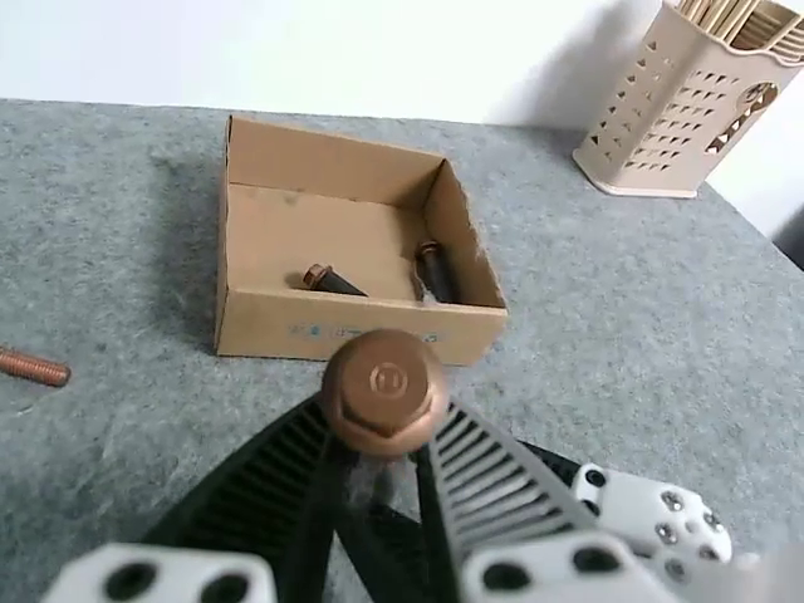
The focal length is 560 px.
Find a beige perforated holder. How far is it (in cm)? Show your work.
Pixel: (680, 101)
Edges: (636, 194), (726, 45)
Size in the image = √((726 - 636)² + (194 - 45)²) = 174 px
Physical size ≈ 15.3 cm
Distance from the camera = focal length · physical size / size in the image = 560 · 15.3 / 174 = 49.2 cm
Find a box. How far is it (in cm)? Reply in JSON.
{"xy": [251, 314], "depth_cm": 27.7}
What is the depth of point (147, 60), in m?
0.404
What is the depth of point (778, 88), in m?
0.523
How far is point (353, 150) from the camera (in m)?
0.392
